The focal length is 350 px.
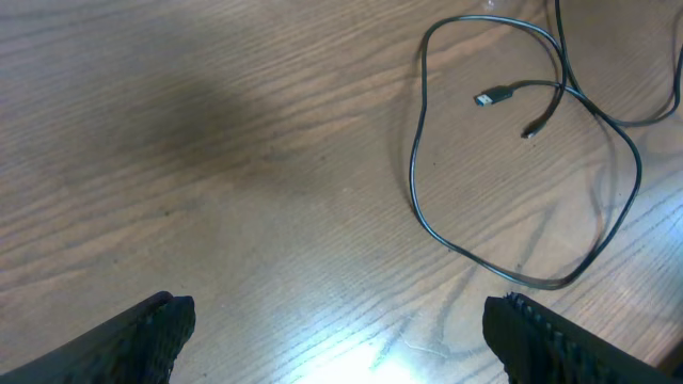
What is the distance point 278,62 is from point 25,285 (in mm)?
277

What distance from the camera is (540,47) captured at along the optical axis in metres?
0.400

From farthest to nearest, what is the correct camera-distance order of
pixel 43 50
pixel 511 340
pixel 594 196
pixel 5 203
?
pixel 594 196, pixel 43 50, pixel 5 203, pixel 511 340

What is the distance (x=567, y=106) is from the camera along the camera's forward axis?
1.281 feet

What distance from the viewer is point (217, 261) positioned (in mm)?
291

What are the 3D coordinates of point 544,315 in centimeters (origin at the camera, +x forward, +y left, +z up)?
(8.1, -4.7, -2.9)

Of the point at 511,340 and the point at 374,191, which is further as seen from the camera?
the point at 374,191

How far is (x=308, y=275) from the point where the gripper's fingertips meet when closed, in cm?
21.3

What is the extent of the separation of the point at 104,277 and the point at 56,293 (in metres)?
0.034

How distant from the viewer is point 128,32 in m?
0.315

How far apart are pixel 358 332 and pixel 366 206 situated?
0.365 feet

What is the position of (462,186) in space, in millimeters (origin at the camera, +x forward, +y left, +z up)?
(347, -118, 6)

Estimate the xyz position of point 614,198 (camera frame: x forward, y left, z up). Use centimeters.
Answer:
(37.8, -29.7, -0.8)

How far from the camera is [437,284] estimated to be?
0.322 m

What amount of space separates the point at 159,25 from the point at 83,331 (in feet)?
0.890

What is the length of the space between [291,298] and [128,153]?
187mm

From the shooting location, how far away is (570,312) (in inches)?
13.46

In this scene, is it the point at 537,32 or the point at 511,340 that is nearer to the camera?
the point at 511,340

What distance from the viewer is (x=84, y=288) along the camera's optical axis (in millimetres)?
269

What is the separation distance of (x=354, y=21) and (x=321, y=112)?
0.361 ft

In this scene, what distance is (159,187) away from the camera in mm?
294

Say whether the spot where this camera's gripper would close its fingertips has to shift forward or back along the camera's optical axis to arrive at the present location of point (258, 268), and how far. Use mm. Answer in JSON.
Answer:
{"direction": "forward", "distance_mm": 201}

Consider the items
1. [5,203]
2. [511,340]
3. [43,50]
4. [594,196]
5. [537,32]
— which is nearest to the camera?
[511,340]

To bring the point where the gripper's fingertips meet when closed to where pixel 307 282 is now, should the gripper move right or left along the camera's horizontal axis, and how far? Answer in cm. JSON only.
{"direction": "left", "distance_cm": 3.1}

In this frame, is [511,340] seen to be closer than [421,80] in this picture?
Yes

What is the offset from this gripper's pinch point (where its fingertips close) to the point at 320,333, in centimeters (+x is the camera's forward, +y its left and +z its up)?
(20.0, 2.0, -8.7)

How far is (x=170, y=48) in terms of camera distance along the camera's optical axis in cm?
31.9
